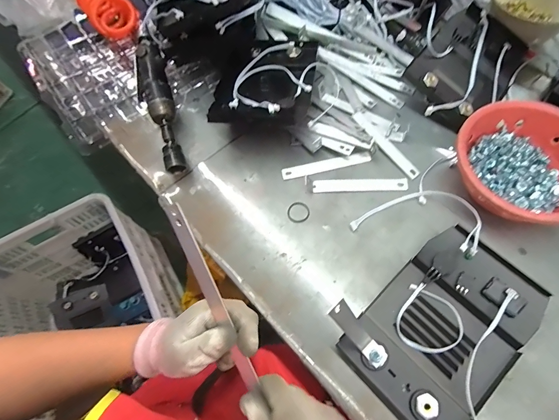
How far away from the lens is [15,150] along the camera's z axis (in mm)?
1853

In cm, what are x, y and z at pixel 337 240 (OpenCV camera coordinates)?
(8.2, 4.2, 44.1)

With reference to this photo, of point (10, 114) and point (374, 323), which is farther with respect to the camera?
point (10, 114)

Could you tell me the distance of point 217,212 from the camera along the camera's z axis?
0.49 metres

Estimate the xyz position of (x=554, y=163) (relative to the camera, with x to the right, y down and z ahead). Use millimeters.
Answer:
(394, -67, 421)

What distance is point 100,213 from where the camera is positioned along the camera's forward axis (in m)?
1.17

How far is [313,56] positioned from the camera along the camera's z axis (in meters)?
0.55

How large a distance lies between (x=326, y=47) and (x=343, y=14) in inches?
2.87

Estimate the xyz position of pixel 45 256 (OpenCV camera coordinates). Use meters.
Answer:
(-0.769, 0.156, 1.177)

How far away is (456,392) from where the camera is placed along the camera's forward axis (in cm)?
33.6

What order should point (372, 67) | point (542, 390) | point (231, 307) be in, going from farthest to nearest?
1. point (372, 67)
2. point (542, 390)
3. point (231, 307)

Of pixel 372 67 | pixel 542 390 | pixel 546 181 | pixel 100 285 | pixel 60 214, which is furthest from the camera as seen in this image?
pixel 100 285

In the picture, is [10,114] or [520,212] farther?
[10,114]

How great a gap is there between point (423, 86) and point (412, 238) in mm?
242

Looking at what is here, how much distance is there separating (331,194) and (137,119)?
0.36 m

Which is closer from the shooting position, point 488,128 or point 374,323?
point 374,323

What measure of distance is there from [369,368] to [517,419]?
16.6cm

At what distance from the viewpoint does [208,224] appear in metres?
0.48

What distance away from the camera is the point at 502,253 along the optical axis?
402 millimetres

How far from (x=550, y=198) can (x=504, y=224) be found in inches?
2.53

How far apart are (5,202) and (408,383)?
220.3 centimetres

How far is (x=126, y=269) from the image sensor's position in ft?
3.87

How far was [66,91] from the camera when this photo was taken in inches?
24.40
